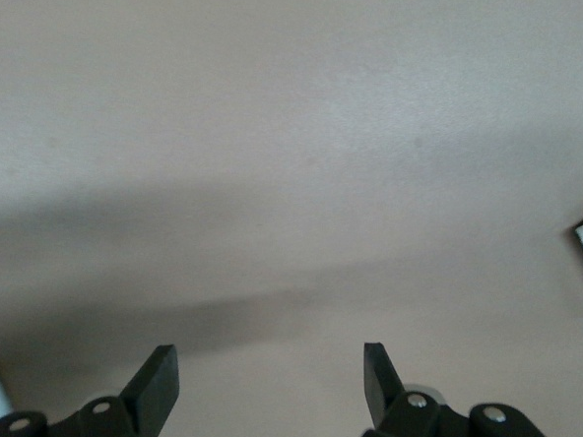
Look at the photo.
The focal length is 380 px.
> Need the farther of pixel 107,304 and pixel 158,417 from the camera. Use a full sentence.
Seen from the camera, of pixel 107,304 and pixel 158,417 the further one is pixel 107,304.
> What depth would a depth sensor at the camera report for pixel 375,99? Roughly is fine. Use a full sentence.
Pixel 375,99 sits 244mm from the camera.
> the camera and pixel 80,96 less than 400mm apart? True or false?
true
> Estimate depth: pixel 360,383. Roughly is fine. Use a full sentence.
The distance between the lens and pixel 360,383 is 270mm.
